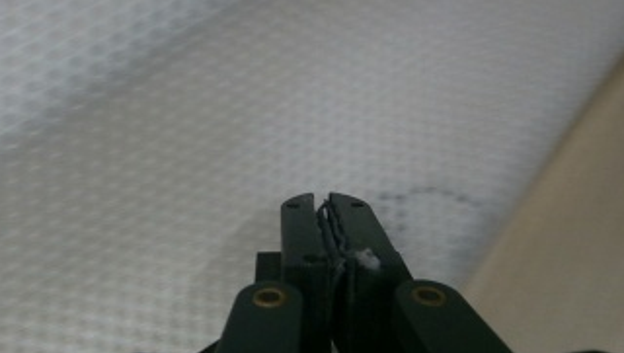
Straight-line distance, the surface at (303, 65) to the surface at (289, 135): 3.1 cm.
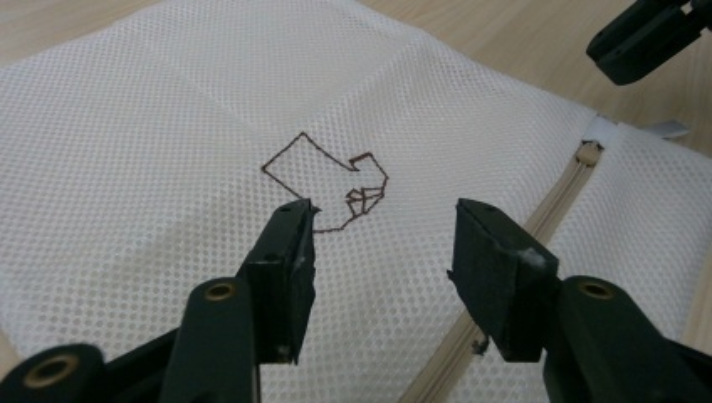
Straight-line distance, the surface at (457, 57) to the surface at (19, 91): 28.5 cm.
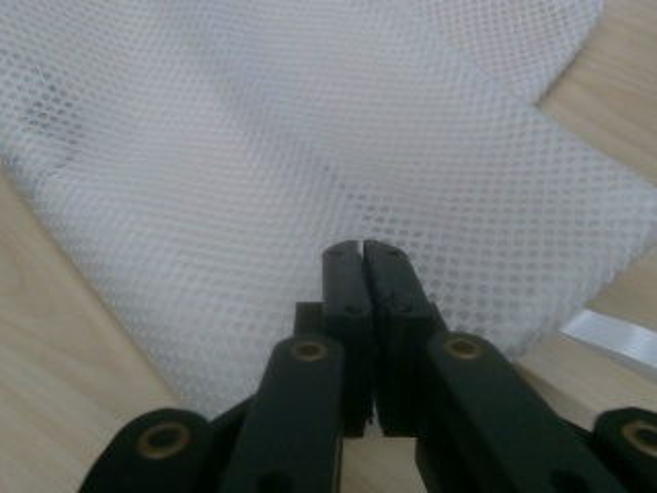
Straight-line distance, the surface at (499, 208) to the surface at (596, 48): 10.0 cm.
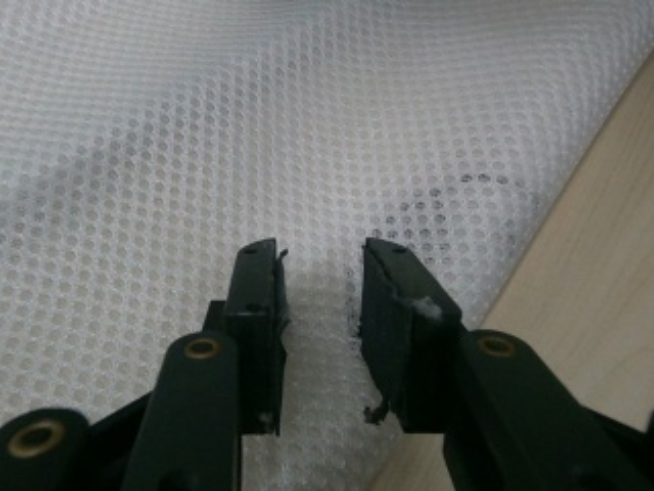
Straight-line distance, the surface at (201, 41) to the surface at (184, 350): 14.2 cm.
